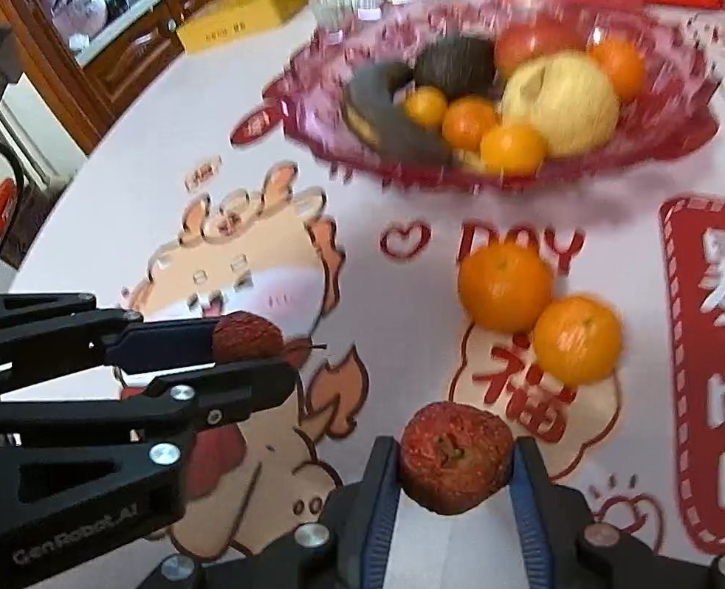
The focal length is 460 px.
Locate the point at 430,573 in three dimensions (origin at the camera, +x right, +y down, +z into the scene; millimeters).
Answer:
(24, 118, 164)

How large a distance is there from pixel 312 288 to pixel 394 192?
83 mm

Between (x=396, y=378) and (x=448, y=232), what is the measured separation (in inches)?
3.63

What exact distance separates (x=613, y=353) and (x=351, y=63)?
275mm

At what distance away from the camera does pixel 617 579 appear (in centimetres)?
5.2

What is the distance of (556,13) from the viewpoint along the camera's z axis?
292 millimetres

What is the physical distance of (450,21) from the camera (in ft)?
1.073

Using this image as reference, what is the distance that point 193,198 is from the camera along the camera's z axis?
0.358 m

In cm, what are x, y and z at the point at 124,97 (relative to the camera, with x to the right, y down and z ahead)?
(-81.1, -64.4, 123.8)

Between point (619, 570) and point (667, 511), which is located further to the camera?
point (667, 511)

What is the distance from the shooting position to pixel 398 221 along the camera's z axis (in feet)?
0.893

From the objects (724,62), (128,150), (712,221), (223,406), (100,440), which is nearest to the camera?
(100,440)

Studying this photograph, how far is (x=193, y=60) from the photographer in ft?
1.892

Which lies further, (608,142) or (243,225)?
(243,225)

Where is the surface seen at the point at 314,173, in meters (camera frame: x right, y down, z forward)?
(-0.037, -0.088, 0.322)

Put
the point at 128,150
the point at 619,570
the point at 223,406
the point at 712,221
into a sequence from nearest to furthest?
the point at 619,570, the point at 223,406, the point at 712,221, the point at 128,150

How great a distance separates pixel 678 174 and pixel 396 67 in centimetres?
20.6

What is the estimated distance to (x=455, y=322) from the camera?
22.4cm

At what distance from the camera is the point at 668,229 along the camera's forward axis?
0.700ft

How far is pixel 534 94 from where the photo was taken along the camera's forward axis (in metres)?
0.226

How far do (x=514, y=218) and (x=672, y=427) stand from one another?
14.5 cm

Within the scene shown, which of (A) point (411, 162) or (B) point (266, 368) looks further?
(A) point (411, 162)

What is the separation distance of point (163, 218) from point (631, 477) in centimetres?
37.9
